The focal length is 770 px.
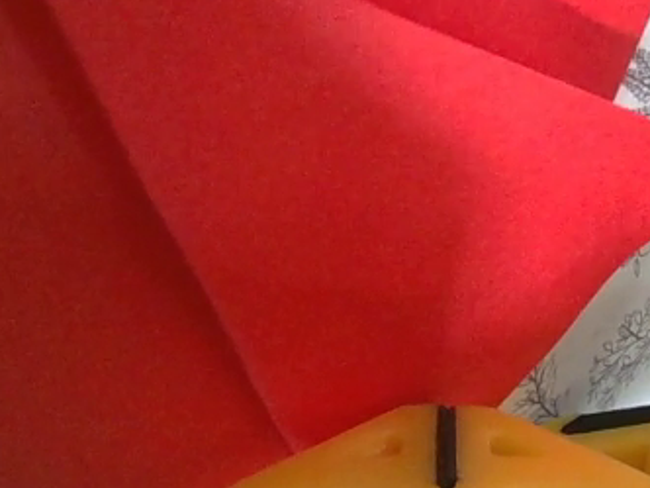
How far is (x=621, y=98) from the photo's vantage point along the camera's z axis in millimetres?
110

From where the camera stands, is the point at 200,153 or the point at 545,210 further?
the point at 545,210

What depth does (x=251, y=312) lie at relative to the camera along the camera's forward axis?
0.253 feet

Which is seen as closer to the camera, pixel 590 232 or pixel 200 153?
pixel 200 153

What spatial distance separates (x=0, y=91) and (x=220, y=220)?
2.1 cm

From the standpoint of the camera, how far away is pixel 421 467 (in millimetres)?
76

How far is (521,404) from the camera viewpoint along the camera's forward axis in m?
0.13

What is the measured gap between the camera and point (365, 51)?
0.07 m

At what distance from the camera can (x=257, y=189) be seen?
70 millimetres

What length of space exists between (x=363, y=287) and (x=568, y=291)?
0.04 metres

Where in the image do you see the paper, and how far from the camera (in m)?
(288, 183), 0.071 m

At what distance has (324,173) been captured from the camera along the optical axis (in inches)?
2.85

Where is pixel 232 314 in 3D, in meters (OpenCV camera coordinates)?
(-0.009, 0.007, 0.076)

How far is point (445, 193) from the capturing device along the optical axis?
8.1cm

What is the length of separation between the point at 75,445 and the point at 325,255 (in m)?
0.03

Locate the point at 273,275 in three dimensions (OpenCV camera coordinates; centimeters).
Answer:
(-0.5, 0.3, 7.6)

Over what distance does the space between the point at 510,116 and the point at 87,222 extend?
4.5 cm
